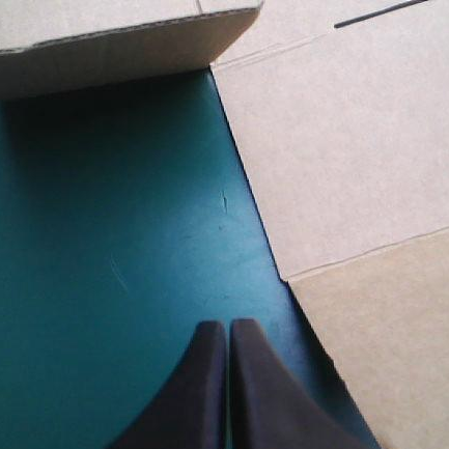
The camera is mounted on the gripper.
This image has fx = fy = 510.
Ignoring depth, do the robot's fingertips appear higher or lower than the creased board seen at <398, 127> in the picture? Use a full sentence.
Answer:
The robot's fingertips are lower in the picture.
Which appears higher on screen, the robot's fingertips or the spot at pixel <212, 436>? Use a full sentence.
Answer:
The robot's fingertips are higher in the image.
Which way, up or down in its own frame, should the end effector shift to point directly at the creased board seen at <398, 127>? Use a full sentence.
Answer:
In gripper coordinates, pointing straight at the creased board seen at <398, 127> requires the gripper to move up.
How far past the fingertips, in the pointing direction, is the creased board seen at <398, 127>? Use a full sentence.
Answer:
Along the gripper's pointing direction, the creased board seen at <398, 127> lies ahead of the fingertips by 0.125 m.
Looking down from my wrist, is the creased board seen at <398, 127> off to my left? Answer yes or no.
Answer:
No
